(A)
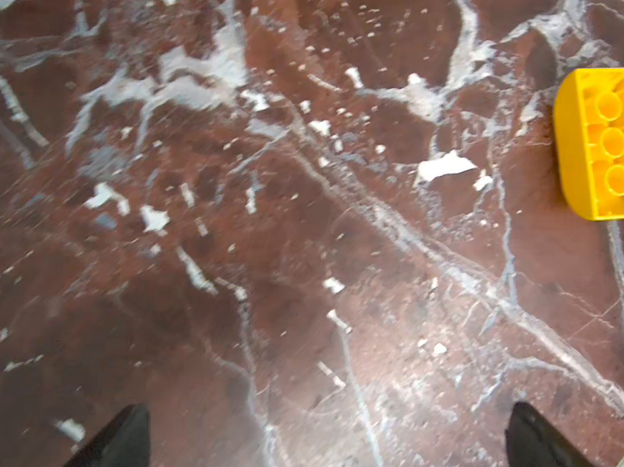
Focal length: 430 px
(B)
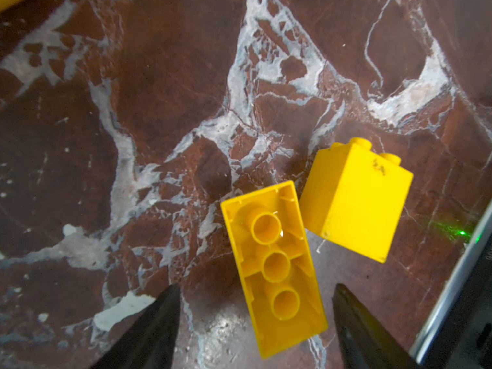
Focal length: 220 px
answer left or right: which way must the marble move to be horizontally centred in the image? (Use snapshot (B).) right
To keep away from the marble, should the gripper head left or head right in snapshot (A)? right
